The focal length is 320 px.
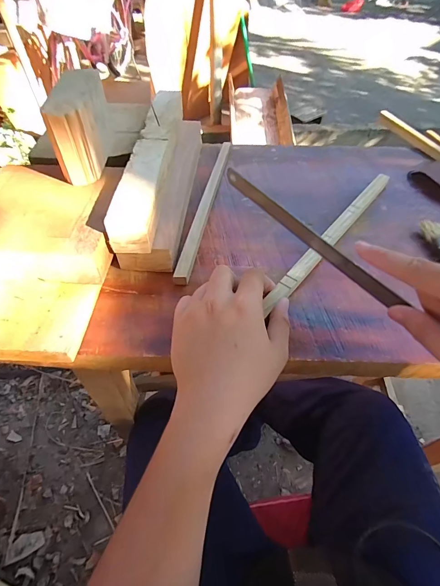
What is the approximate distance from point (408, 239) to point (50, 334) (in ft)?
1.321

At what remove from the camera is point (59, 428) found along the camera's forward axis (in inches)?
42.84

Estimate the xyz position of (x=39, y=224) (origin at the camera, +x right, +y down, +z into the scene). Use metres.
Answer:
(-0.172, -0.065, 0.304)

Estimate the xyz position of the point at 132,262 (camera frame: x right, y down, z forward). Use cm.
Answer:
(-9.3, -3.2, 34.2)

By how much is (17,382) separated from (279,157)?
3.929ft

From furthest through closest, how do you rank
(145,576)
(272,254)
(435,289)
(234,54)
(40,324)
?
(234,54) → (272,254) → (40,324) → (145,576) → (435,289)

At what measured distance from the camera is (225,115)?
2284 millimetres

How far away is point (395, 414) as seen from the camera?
569 millimetres

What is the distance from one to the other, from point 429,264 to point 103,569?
0.333m

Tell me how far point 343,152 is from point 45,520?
1.189 metres

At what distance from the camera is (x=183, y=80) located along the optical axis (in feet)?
6.724

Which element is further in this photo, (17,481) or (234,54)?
(234,54)

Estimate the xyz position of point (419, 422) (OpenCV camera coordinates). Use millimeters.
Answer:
(675, 438, 1091)

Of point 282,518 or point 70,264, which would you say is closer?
point 70,264

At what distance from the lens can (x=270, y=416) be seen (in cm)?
76.3

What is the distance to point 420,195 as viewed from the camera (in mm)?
444

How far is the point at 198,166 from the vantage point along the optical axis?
0.484 meters

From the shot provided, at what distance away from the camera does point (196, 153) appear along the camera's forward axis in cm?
49.5

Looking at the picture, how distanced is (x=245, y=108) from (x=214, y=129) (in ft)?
0.910

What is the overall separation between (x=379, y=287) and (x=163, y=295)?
0.199 m

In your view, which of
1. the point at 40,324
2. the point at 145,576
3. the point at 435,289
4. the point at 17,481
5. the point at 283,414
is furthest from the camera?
the point at 17,481

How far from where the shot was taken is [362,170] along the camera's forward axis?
49.3cm

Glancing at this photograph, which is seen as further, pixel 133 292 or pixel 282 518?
pixel 282 518
